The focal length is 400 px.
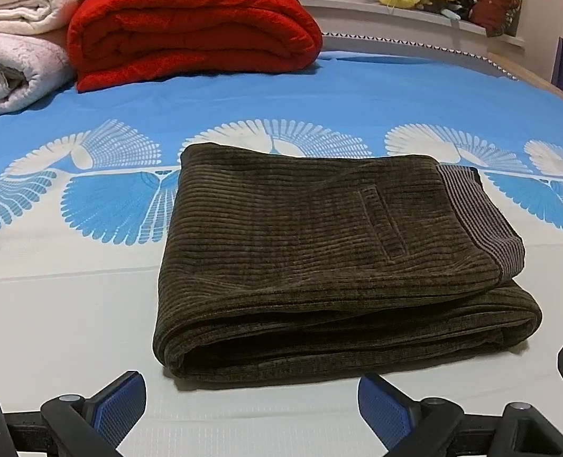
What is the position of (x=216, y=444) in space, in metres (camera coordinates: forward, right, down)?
(0.225, -0.041, 0.138)

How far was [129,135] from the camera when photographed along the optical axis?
0.593m

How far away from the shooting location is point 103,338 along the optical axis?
287 millimetres

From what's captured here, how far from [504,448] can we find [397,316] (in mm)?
204

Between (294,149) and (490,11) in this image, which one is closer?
(294,149)

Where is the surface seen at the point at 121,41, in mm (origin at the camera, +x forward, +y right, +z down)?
(752, -339, -426)

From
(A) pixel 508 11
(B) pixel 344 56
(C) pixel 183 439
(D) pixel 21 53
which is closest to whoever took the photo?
(C) pixel 183 439

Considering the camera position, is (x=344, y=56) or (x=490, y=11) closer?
(x=344, y=56)

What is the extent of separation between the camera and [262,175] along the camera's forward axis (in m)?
0.393

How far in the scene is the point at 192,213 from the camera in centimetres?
34.2

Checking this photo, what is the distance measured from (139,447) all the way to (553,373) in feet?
1.134

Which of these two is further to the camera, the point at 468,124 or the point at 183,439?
the point at 468,124

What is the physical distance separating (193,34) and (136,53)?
13.4 centimetres

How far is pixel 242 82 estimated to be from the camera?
813 millimetres

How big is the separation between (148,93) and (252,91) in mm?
216

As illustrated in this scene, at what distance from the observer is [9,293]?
318 mm

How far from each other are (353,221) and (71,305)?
264mm

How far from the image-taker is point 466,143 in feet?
2.082

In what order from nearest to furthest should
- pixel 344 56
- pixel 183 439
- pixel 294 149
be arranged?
pixel 183 439, pixel 294 149, pixel 344 56

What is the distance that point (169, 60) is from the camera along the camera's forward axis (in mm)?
812

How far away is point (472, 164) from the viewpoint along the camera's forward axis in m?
0.573

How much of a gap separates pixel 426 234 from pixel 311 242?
0.099m

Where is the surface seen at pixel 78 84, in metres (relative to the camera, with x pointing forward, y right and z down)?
(0.798, -0.464, -0.357)
